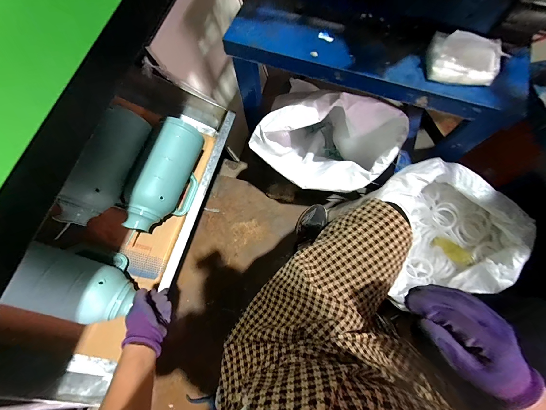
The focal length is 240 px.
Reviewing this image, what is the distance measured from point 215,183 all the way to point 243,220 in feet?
0.671

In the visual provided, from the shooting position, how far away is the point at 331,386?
0.221 m

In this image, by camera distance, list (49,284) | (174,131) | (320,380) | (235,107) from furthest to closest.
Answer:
(235,107)
(174,131)
(49,284)
(320,380)

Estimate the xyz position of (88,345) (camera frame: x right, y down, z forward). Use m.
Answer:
(-0.540, 0.410, 0.701)

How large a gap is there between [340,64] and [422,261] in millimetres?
525

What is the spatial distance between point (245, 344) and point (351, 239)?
27.6 cm

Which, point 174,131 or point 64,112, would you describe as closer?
point 64,112

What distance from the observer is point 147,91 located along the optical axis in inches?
31.81

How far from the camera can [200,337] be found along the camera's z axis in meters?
0.871

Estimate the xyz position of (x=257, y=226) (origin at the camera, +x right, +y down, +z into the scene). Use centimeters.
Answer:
(-6.2, 8.8, 97.3)

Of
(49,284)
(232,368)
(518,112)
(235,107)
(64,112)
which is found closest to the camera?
(64,112)

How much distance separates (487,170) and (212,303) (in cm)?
103.0

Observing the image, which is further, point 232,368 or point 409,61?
point 409,61

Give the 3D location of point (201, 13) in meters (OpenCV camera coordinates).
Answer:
(-0.248, -0.669, 0.836)

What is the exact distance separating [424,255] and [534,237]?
218 millimetres

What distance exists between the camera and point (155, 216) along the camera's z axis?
0.720 m

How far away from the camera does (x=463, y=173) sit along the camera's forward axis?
0.609m

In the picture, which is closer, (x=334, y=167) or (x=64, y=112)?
(x=64, y=112)

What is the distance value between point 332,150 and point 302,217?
1.007 feet

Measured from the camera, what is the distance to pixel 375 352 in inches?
16.87

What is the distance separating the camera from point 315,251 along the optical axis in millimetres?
479

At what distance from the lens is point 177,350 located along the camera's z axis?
84.6 centimetres

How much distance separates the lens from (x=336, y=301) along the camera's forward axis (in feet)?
1.348
